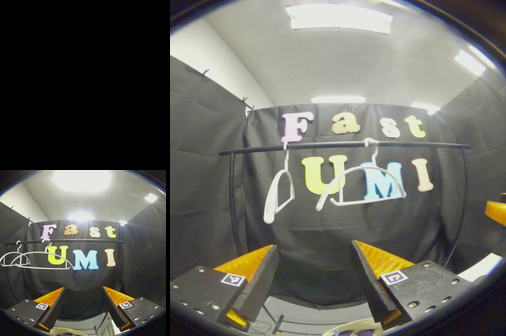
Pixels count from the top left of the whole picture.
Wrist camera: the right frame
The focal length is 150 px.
[request] The spot at pixel (241, 179) and the black rail at (344, 145): distance? Measure in inches.
[reply] My estimate is 37.3 inches.
[request] distance camera the black rail at (344, 145)
Measure in inches.
[reply] Roughly 17.3 inches.
[request] Looking at this photo, is the spot at pixel (190, 147) or the spot at pixel (241, 179) farther from where the picture was taken?
[reply] It's the spot at pixel (241, 179).
[request] In this picture, how far from the camera is the spot at pixel (330, 180)? Measure in inches.
[reply] That's 42.0 inches.
[request] Estimate the camera's range to the spot at pixel (234, 79). Measure in inches.
[reply] The camera is 49.4 inches from the spot at pixel (234, 79).
[request] Could you tell me how far apart the spot at pixel (234, 79) and the spot at pixel (370, 70) really are? Measure in inches.
[reply] ~78.8 inches
[request] Which has the larger distance to the camera, the spot at pixel (260, 127) or the spot at pixel (370, 70)?
[reply] Farther: the spot at pixel (370, 70)
[request] Say the depth of the spot at pixel (292, 69). Measure in inches.
[reply] Depth: 71.8 inches.
